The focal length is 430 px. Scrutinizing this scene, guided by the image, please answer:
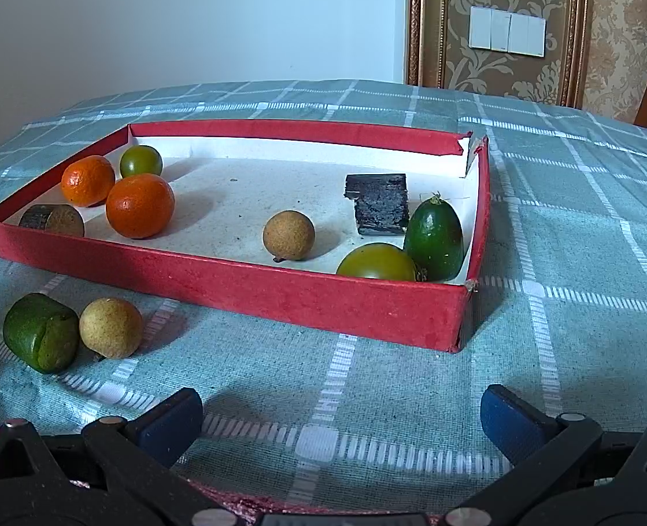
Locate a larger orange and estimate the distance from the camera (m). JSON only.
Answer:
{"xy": [140, 206], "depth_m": 0.242}

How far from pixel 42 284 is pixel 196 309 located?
0.379ft

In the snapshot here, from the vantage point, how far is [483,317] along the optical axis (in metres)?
0.19

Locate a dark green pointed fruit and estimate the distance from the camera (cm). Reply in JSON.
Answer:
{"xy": [435, 238], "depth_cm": 19.9}

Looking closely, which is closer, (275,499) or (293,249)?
(275,499)

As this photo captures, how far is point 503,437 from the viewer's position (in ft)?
0.36

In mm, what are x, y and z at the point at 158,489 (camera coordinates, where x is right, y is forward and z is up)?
(-28, 61, -37)

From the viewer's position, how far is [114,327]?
0.540 ft

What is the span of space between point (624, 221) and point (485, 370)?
0.20 meters

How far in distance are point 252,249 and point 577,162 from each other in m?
0.33

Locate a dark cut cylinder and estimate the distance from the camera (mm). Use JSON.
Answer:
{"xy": [52, 220], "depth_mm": 226}

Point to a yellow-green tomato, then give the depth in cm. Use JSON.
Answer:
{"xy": [377, 263], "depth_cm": 17.7}

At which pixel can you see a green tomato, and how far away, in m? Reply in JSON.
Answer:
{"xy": [141, 160], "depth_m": 0.308}

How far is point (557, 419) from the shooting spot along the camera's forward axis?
87 mm

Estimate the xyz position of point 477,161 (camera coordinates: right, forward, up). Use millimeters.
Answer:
(108, 287, 73)

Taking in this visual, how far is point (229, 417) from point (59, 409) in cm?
7.7

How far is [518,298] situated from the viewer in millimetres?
202

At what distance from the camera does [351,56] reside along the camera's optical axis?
2.849ft

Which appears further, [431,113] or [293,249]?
[431,113]

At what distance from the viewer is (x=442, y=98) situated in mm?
552

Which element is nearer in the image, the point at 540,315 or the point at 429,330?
the point at 429,330

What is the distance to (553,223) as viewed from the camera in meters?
0.27

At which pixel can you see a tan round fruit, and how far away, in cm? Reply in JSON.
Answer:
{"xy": [111, 328], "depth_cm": 16.4}
